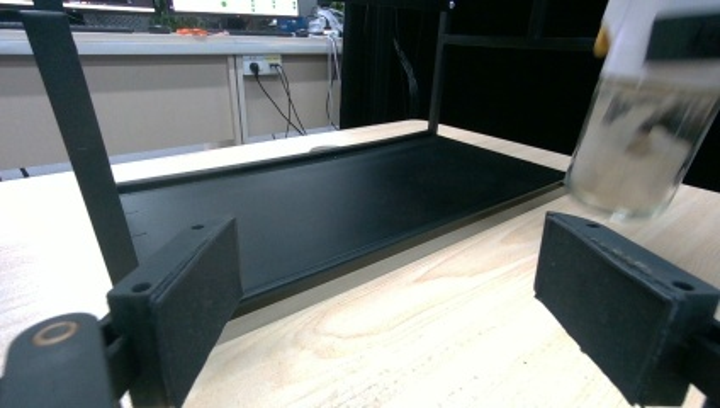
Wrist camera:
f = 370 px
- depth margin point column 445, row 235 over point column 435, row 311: 76 millimetres
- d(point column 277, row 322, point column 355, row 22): 1324 millimetres
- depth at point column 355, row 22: 1298 millimetres
